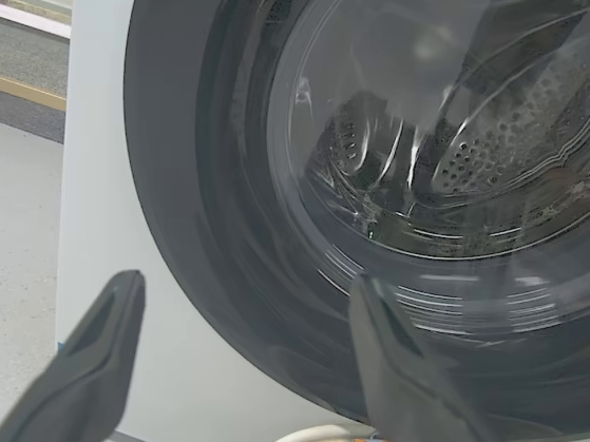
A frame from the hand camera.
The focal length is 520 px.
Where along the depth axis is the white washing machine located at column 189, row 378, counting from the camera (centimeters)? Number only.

52.5

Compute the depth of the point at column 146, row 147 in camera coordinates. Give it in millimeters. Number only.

352

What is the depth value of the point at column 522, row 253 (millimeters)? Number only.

419

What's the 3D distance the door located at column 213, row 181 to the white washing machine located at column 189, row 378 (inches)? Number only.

9.9

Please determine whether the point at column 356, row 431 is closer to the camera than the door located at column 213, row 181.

No.

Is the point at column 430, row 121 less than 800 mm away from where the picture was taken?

Yes.

